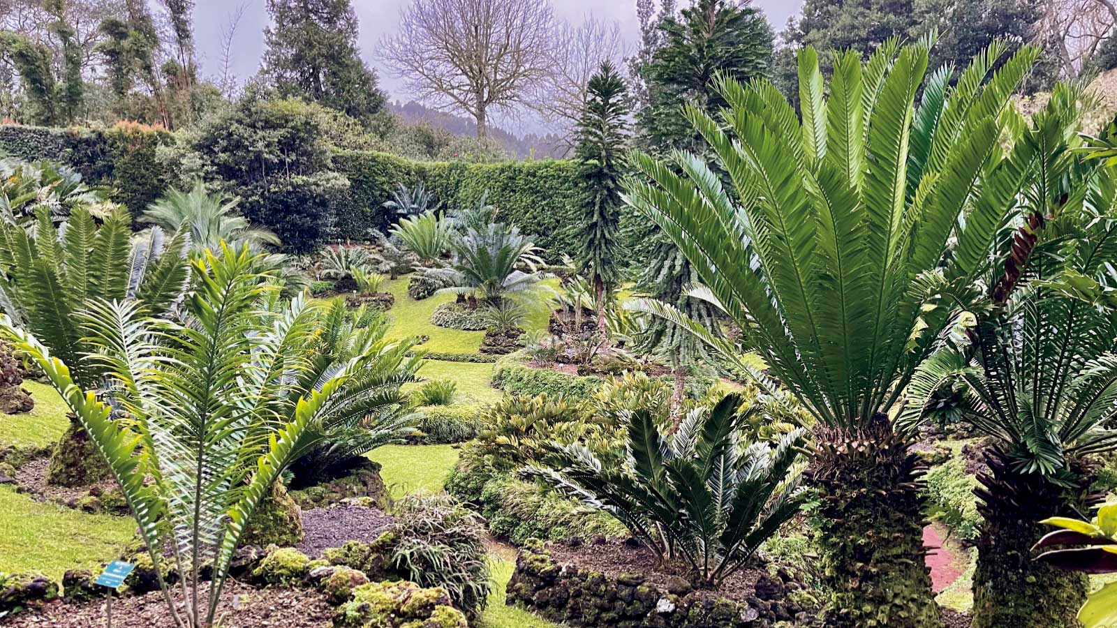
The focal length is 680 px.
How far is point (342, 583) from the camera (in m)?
3.547
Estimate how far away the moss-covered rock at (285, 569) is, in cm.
373.6
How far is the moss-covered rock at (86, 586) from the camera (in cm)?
344.9
